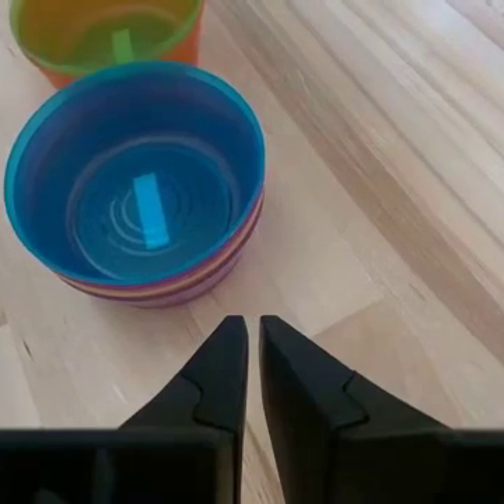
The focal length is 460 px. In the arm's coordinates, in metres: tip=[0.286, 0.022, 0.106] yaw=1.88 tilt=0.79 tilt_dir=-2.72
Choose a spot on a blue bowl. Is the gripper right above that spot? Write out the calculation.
Blue bowl: at (136, 165)
Where the gripper would land: (264, 397)
Error right in the picture ≈ -0.064 m
Error up in the picture ≈ 0.118 m
Picture right, in the arm's axes = (cos(yaw), sin(yaw)) = (cos(1.88), sin(1.88)) = (-0.304, 0.953)
Picture up, in the arm's axes = (-sin(yaw), cos(yaw)) = (-0.953, -0.304)
Move = error right × picture right + error up × picture up = -0.064 × (-0.304, 0.953) + 0.118 × (-0.953, -0.304) = (-0.093, -0.097) m
New position = tip + move = (0.286, 0.022) + (-0.093, -0.097) = (0.193, -0.075) m
Length of the move = √((-0.093)² + (-0.097)²) = 0.134 m
Lined up (within 0.02 m)? 0.134 ≥ 0.02, so no
